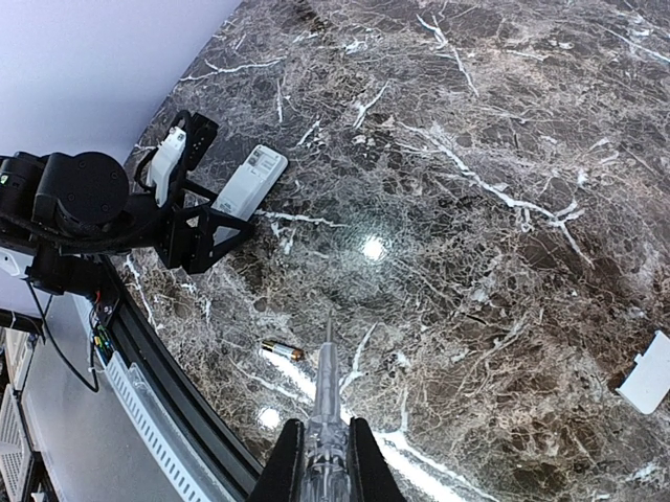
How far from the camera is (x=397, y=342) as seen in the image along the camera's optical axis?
0.936ft

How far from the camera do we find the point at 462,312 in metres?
0.267

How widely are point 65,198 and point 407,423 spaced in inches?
12.03

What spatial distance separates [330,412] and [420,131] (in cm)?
30.6

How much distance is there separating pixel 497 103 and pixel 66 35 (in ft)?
2.355

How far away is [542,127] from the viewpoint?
0.899 feet

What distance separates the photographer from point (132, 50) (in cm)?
57.2

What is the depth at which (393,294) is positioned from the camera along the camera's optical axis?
299mm

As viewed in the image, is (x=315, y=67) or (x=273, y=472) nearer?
(x=273, y=472)

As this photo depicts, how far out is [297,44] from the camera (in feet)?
1.565

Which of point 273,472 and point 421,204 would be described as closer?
point 273,472

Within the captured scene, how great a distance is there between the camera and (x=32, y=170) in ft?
0.774

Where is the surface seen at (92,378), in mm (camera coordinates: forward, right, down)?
(478, -381, 206)

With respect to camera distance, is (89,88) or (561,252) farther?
(89,88)

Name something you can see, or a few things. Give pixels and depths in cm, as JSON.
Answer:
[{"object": "table", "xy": [236, 382], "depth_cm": 34.8}]

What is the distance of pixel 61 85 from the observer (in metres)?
0.500

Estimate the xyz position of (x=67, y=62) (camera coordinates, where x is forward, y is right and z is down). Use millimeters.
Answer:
(489, -485, -357)

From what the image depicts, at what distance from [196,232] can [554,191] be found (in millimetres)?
322
